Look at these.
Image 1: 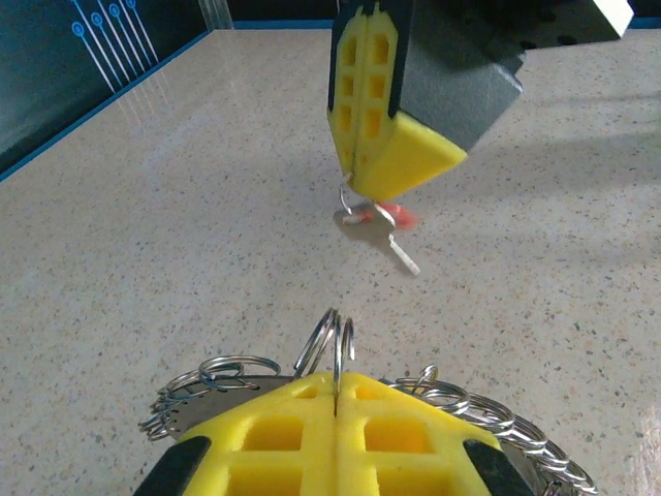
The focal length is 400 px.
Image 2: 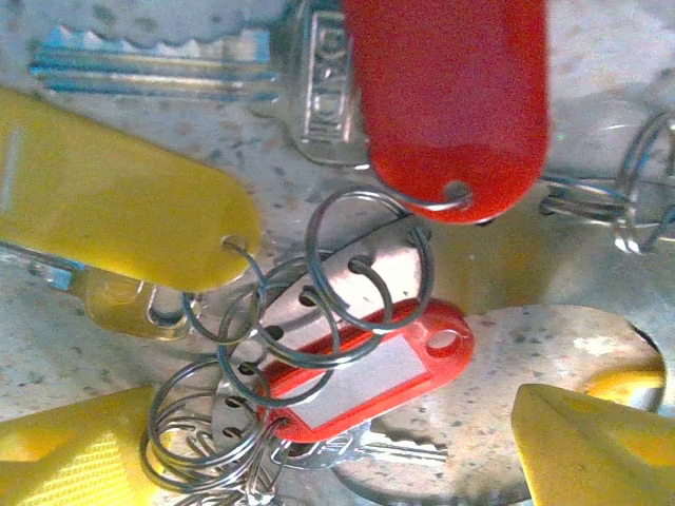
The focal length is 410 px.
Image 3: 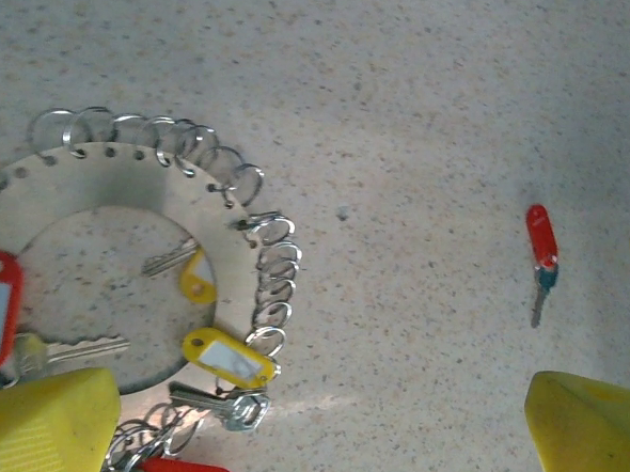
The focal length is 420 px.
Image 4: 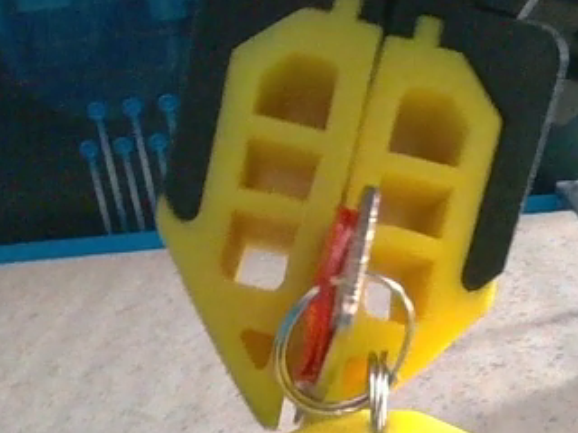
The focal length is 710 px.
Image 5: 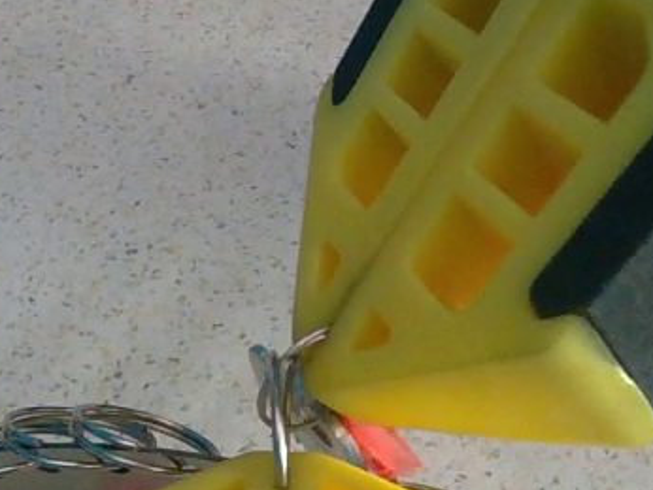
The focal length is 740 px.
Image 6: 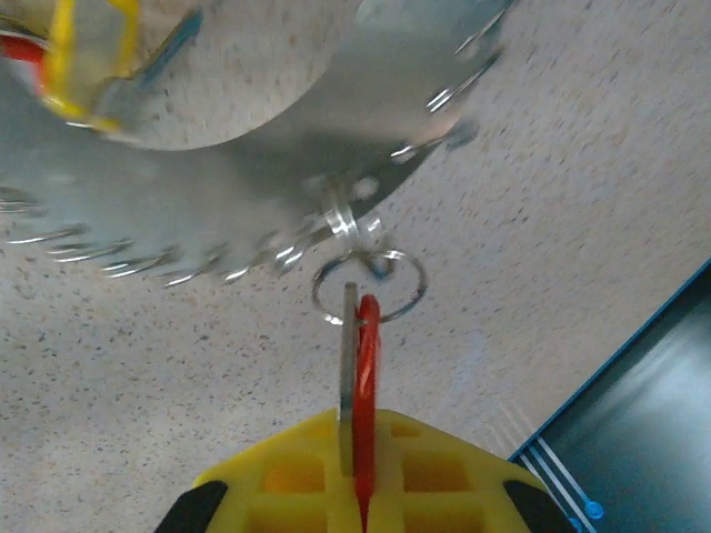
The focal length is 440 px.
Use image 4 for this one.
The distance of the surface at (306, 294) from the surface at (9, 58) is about 70 cm.
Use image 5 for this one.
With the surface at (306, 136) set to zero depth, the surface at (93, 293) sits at -8 cm.
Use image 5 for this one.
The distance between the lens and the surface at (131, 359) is 27 cm.
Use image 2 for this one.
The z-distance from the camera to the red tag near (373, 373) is 8 cm.
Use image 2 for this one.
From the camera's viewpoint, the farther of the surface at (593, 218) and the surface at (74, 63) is the surface at (593, 218).
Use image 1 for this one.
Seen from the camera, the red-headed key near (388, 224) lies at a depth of 33 cm.
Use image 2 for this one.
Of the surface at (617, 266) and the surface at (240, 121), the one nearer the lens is the surface at (240, 121).
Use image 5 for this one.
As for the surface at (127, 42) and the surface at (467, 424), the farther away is the surface at (127, 42).
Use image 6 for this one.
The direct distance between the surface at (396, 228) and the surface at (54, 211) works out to 15 cm.
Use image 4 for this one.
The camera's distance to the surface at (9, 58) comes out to 72 cm.
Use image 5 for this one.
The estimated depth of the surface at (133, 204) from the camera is 32 cm.
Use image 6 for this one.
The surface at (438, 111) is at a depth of 19 cm.
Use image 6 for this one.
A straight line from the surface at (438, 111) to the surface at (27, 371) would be 22 cm long.
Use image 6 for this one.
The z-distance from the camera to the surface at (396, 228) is 22 cm.
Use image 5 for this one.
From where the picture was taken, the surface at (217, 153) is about 35 cm away.
